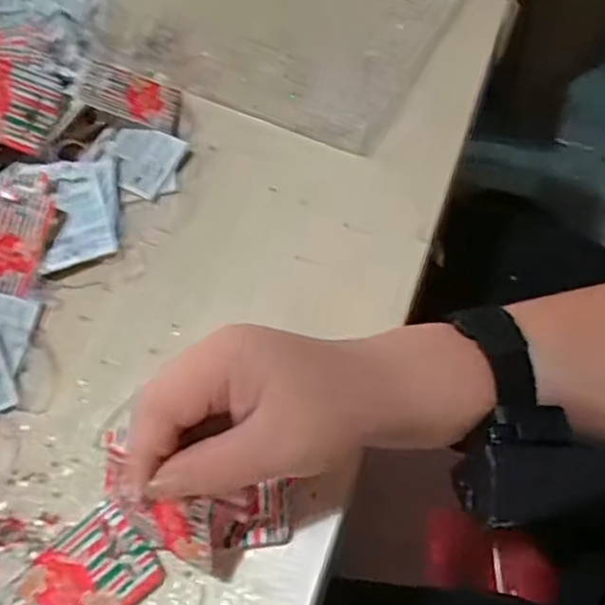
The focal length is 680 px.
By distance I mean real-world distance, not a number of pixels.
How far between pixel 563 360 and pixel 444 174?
13.1 cm

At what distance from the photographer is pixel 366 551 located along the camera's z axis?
557mm

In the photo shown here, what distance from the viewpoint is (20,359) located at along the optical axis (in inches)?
15.14

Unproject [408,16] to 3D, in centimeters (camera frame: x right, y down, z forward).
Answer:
(7.4, -20.1, 45.8)

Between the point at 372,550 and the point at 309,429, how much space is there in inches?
12.61

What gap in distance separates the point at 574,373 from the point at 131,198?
27.6 cm

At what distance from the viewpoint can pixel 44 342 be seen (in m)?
0.390

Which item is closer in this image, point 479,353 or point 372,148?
point 479,353

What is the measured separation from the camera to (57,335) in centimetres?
39.1

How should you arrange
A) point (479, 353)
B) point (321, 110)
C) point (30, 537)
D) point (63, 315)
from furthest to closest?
1. point (321, 110)
2. point (63, 315)
3. point (30, 537)
4. point (479, 353)

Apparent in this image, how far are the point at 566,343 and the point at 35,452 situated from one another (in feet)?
0.907

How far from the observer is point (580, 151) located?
3.794ft

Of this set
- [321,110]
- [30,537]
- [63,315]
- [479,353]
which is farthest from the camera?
[321,110]

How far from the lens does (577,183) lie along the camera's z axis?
1.156m

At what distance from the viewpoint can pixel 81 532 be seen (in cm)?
32.9

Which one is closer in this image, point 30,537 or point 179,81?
point 30,537

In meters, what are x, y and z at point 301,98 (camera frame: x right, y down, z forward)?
(0.000, -0.135, 0.439)

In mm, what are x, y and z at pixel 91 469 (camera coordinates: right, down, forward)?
(-104, 82, 353)

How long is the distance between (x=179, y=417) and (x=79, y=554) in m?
0.103

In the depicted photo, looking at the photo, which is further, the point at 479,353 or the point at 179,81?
the point at 179,81

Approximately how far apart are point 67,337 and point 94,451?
7.0 centimetres

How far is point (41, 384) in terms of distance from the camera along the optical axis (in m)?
0.379

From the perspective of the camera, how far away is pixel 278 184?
1.361ft
